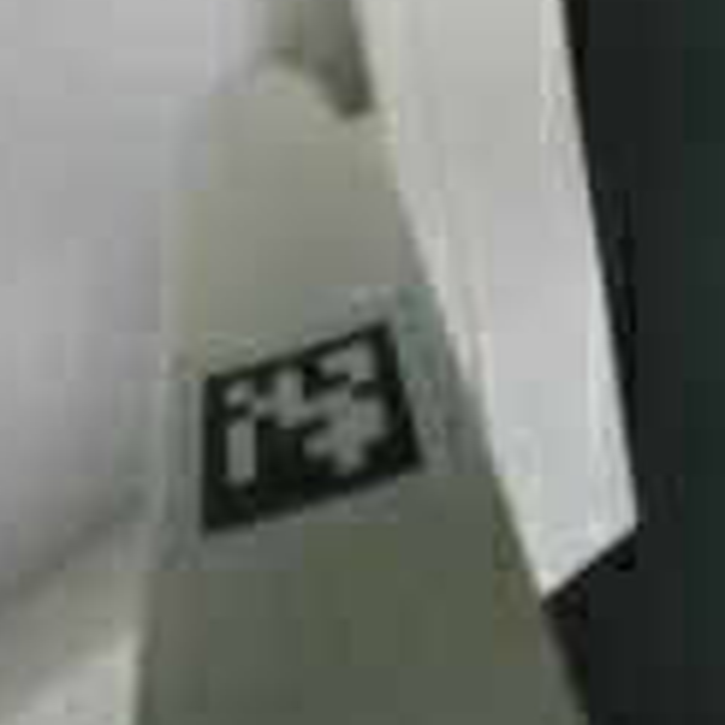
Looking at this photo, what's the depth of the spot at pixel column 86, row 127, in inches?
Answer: 6.4 in
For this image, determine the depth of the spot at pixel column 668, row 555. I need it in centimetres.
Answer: 20.4 cm
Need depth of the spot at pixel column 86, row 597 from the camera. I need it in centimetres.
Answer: 16.7 cm
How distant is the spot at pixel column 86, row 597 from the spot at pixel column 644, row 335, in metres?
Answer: 0.112 m
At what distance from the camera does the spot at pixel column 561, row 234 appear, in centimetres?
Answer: 15.1 cm
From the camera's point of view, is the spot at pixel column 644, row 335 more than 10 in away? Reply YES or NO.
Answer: NO
